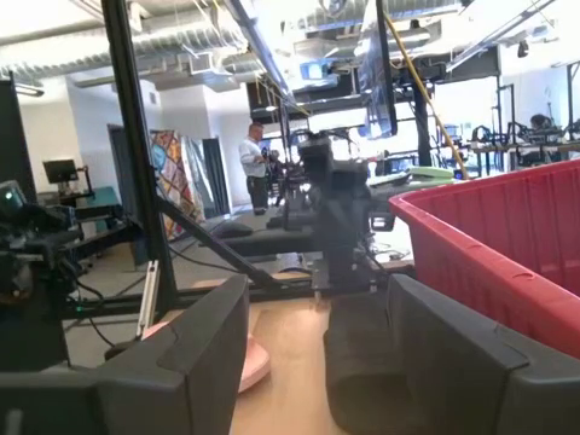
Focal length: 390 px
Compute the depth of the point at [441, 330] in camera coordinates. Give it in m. 0.079 m.
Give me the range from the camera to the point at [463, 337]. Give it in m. 0.071 m.
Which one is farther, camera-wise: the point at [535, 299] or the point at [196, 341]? The point at [535, 299].
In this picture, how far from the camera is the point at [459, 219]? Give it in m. 0.586 m.
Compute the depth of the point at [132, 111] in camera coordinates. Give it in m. 0.737 m.
